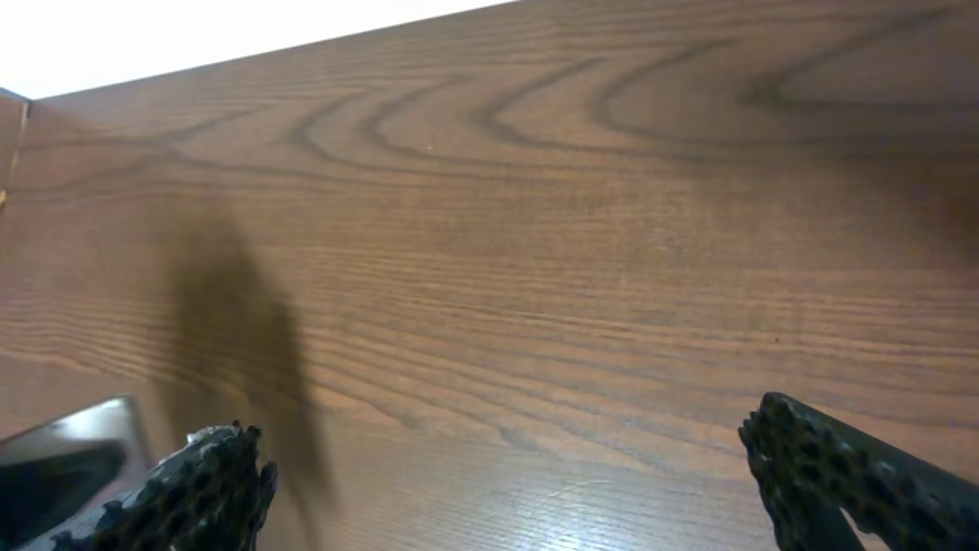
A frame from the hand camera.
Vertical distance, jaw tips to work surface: 24.6 centimetres
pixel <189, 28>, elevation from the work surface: 5.0 centimetres
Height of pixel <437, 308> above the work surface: 0.0 centimetres
